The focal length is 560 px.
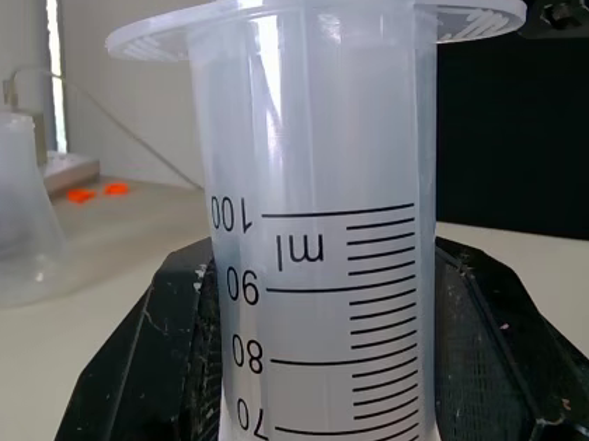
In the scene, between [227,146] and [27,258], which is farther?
[27,258]

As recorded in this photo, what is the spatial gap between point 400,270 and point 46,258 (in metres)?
0.384

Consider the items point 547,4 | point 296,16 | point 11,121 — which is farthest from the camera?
point 11,121

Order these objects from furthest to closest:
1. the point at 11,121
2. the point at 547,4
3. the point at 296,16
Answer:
the point at 11,121 → the point at 547,4 → the point at 296,16

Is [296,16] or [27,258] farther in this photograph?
[27,258]

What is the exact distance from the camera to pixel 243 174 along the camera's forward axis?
0.079 meters

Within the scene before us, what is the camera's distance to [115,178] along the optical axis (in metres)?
0.717

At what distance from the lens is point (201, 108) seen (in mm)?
84

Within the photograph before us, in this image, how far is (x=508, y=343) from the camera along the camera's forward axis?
0.067 meters

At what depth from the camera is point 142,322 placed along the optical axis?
71 millimetres

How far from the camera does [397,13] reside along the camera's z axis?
0.075 m

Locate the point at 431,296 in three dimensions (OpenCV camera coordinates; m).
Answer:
(0.021, 0.012, 0.087)

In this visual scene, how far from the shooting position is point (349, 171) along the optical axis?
0.252 feet

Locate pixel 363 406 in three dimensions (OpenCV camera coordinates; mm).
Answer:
(10, 28, 83)

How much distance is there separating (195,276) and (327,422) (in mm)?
30

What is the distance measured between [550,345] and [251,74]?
5.2 centimetres

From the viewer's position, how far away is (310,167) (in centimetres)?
7.6

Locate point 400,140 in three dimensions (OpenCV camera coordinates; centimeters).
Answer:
(1.5, -1.1, 7.9)

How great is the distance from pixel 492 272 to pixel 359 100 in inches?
1.23

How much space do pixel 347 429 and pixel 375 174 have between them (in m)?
0.039

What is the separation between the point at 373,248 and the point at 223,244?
2.3 cm

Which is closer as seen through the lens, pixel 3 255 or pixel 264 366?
pixel 264 366

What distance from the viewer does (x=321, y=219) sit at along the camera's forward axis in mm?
77
